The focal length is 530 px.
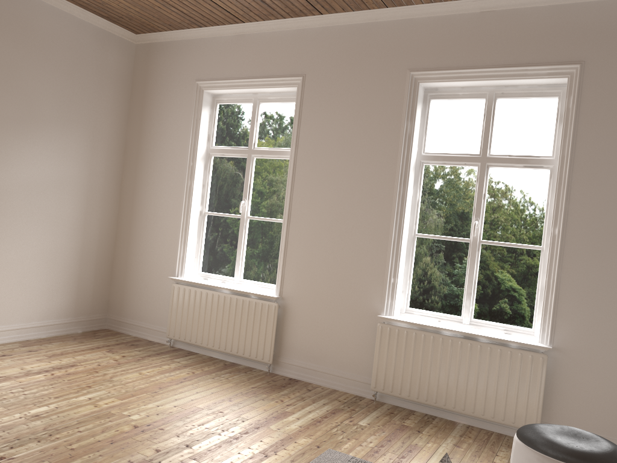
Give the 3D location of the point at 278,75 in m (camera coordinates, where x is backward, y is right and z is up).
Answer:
(-4.79, -0.27, 1.40)

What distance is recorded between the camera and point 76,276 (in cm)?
528

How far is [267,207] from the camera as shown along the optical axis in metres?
5.03

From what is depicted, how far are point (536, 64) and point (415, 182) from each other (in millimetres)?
1214

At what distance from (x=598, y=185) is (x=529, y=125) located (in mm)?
695

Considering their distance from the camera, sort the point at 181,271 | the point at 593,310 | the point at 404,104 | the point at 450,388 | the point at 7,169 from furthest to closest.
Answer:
the point at 181,271
the point at 7,169
the point at 404,104
the point at 450,388
the point at 593,310

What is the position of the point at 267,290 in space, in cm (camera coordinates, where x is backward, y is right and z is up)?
(-495, -38, -54)

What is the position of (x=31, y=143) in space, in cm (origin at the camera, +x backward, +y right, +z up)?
(-473, -246, 78)

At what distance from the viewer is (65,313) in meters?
5.22

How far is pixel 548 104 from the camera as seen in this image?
3.92m

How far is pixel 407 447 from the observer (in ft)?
10.9

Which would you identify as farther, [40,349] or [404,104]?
[40,349]

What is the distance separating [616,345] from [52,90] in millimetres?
4978

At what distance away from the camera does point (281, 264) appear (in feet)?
15.4

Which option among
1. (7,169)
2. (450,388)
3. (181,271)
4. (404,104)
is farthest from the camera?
(181,271)

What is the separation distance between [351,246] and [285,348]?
1.08 meters

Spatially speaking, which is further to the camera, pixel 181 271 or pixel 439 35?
pixel 181 271

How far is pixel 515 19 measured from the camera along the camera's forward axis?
385cm

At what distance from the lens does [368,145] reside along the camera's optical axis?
4347 mm

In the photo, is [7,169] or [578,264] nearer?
[578,264]

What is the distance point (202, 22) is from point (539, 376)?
412 centimetres

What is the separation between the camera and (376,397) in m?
4.17

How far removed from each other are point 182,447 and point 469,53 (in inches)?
131
